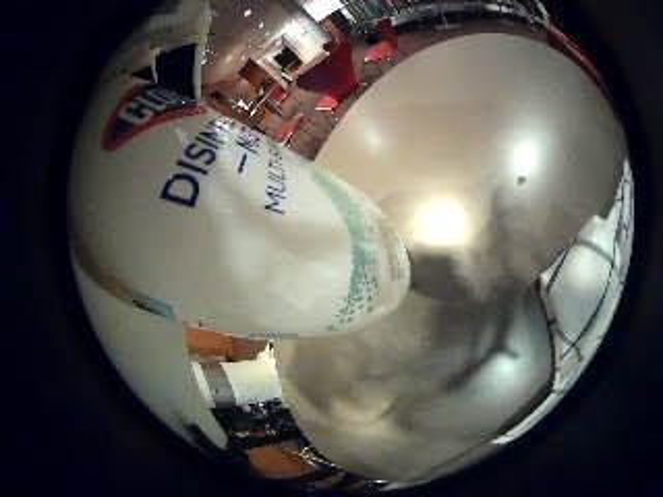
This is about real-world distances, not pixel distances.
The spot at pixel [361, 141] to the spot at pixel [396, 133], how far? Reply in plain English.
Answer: The distance of the spot at pixel [361, 141] from the spot at pixel [396, 133] is about 5.1 cm.
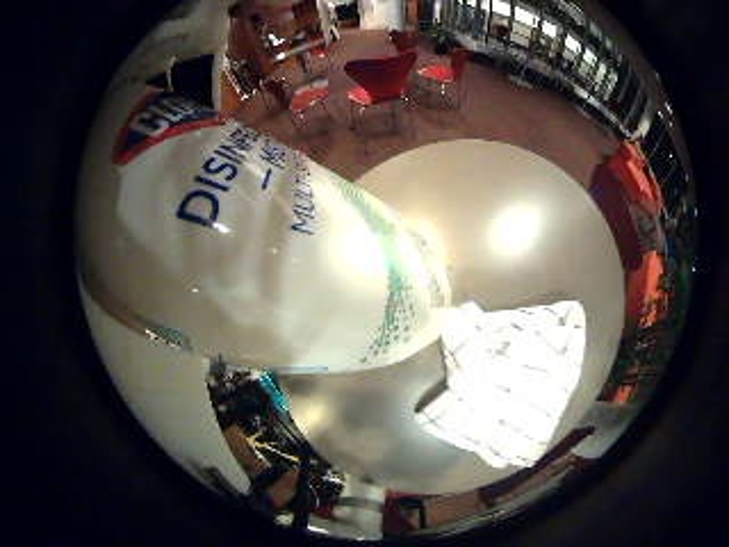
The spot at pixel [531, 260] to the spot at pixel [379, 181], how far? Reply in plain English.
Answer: The distance of the spot at pixel [531, 260] from the spot at pixel [379, 181] is about 36.5 cm.
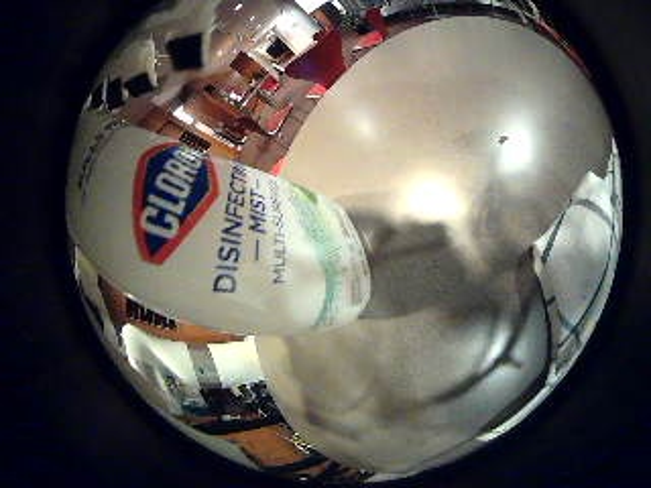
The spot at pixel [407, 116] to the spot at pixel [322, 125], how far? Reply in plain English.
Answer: The distance of the spot at pixel [407, 116] from the spot at pixel [322, 125] is about 12.6 cm.
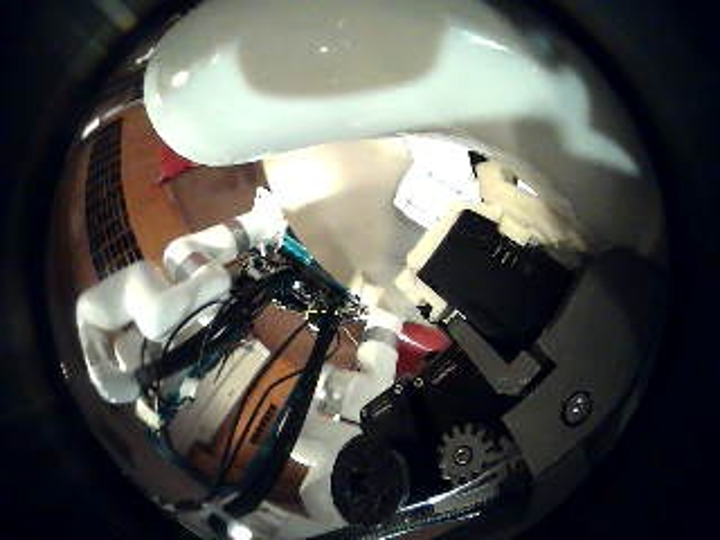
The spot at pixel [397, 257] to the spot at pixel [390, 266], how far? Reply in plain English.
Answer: The distance of the spot at pixel [397, 257] from the spot at pixel [390, 266] is about 2.7 cm.
